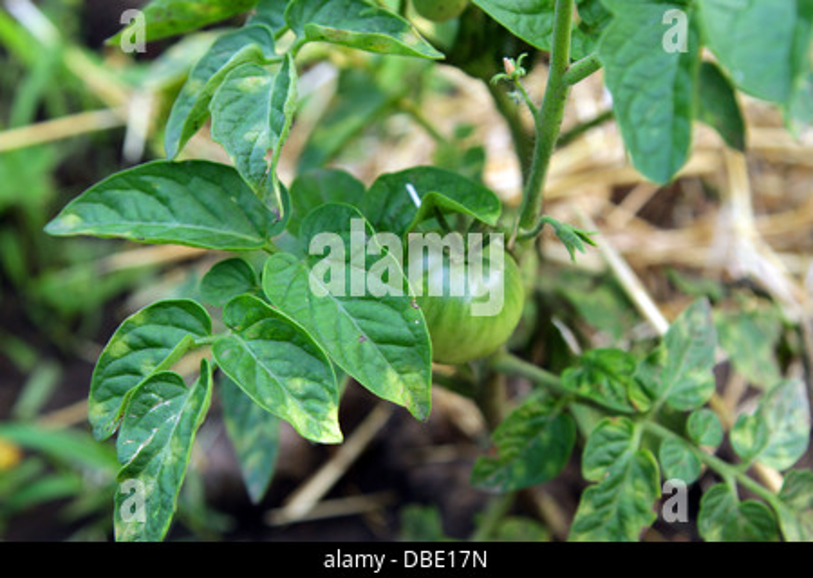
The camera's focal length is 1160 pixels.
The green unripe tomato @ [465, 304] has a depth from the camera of 465 millimeters.
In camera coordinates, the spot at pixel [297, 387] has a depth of 427 millimeters.
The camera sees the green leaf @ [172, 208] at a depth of 469 millimeters.
